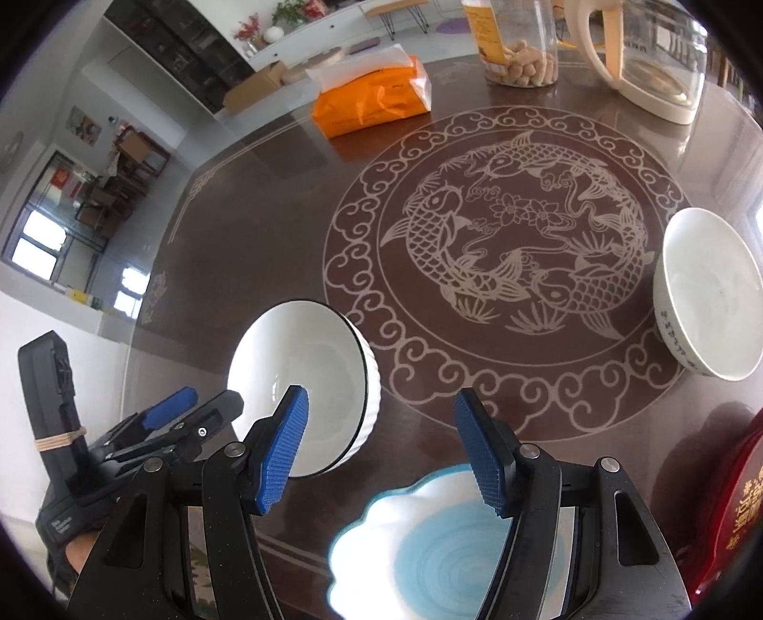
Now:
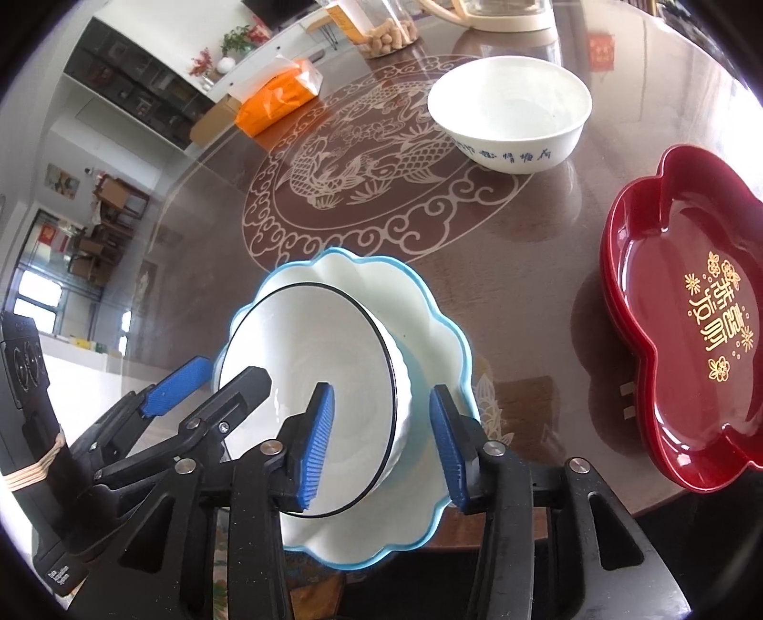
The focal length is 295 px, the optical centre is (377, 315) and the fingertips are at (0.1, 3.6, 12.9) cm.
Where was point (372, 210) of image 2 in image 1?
[540, 351]
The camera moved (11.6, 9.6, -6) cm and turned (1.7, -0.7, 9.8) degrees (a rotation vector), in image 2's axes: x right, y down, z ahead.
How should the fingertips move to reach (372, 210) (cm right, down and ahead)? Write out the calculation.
Same point in image 1: (540, 351)
Lens distortion: too large to triangulate
Depth by eye ≈ 22.8 cm
Right of the camera ≈ -0.4 cm
Down from the camera ≈ -8.5 cm
From the fingertips = (right, down, depth) - fingertips = (-0.4, -8.5, 22.8) - (0.1, 3.6, 12.9) = (-0.5, -12.1, 9.9) cm
Between the fingers? no
